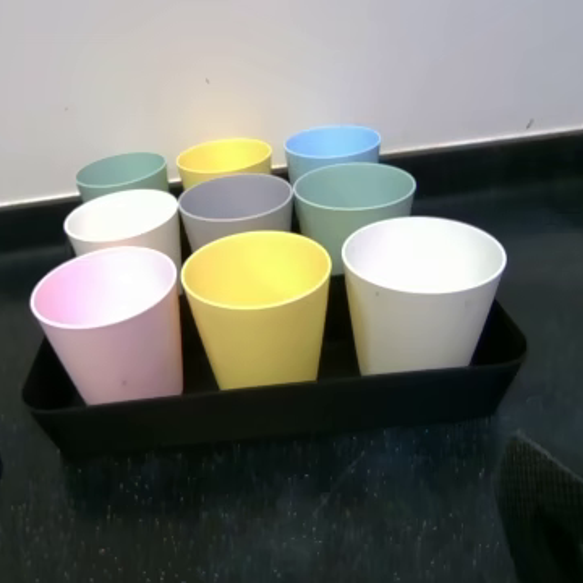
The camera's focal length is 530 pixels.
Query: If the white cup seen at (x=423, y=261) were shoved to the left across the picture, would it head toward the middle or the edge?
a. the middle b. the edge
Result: a. the middle
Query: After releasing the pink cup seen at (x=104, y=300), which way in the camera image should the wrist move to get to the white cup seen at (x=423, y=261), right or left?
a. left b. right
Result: b. right
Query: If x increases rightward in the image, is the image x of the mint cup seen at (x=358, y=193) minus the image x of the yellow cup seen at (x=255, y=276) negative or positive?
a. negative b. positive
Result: b. positive
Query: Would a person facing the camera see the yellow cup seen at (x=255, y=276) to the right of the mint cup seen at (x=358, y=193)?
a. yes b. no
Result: a. yes
